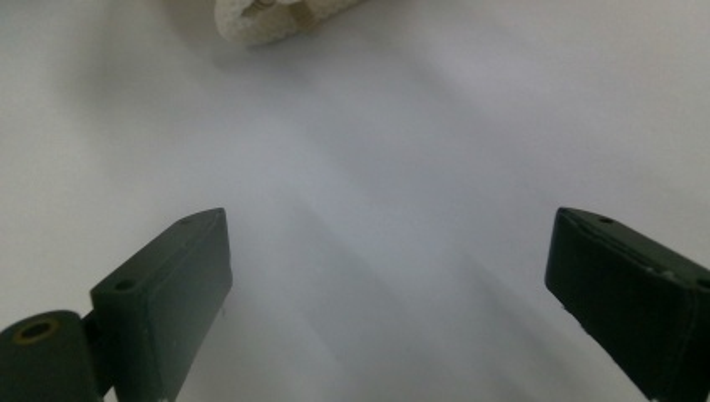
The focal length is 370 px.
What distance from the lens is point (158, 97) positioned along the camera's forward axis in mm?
173

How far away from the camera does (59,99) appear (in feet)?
0.58

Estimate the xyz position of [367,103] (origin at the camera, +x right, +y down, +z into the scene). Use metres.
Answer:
(0.006, -0.044, 0.164)

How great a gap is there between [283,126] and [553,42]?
0.14m

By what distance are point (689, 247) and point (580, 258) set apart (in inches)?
3.26

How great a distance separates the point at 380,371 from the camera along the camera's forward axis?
115 millimetres

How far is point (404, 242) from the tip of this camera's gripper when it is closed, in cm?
2.5

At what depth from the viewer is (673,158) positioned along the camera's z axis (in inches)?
5.67

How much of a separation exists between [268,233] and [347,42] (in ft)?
0.35

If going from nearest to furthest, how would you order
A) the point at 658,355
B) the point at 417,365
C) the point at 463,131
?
the point at 658,355
the point at 417,365
the point at 463,131

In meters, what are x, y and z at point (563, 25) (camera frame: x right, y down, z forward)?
(0.105, -0.088, 0.181)

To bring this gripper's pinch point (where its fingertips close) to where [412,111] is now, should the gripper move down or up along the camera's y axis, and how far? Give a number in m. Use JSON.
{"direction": "up", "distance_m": 0.046}

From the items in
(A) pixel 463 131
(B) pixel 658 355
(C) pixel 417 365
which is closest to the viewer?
(B) pixel 658 355

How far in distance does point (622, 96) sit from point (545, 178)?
5.9 cm

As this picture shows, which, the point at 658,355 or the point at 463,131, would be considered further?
the point at 463,131

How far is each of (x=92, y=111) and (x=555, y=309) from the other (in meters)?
0.21

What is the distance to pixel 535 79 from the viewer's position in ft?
0.54

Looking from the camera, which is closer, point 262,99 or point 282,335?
point 282,335

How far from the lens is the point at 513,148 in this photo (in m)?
0.15

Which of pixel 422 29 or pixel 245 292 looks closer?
pixel 245 292

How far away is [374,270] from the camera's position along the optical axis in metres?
0.13

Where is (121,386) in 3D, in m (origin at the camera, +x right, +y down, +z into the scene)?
(-0.039, 0.031, 0.061)

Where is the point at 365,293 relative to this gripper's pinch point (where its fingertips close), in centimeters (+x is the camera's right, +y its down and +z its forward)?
(-0.5, 2.6, 1.3)

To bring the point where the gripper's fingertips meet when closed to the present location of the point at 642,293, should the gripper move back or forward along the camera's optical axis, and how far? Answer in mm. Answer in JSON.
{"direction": "back", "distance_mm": 47}

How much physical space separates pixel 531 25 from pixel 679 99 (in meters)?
0.07

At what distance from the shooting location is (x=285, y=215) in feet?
0.46

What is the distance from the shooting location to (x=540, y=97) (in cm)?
16.1
